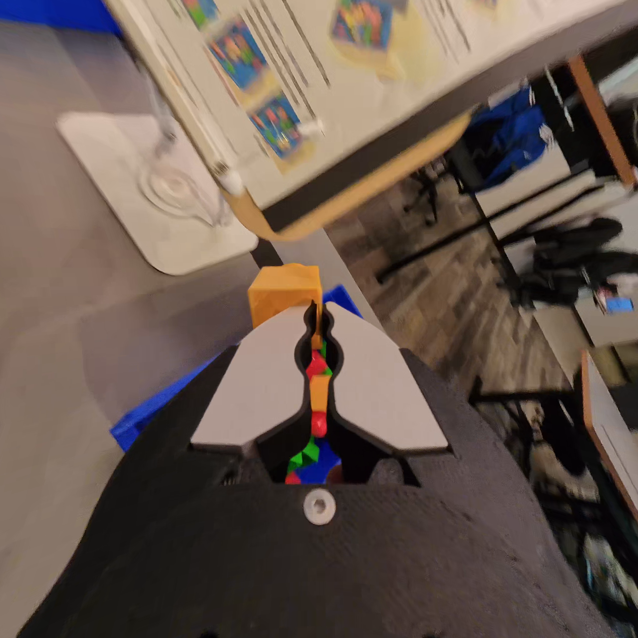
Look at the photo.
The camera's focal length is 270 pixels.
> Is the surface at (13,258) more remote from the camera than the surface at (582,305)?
no
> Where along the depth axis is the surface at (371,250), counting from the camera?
about 1.97 m
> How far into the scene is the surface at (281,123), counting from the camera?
about 0.23 m
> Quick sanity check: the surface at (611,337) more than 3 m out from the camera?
yes
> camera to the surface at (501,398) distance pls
about 2.02 m
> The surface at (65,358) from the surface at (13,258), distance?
about 0.11 m
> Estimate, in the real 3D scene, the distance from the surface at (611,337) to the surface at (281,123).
about 5.87 m
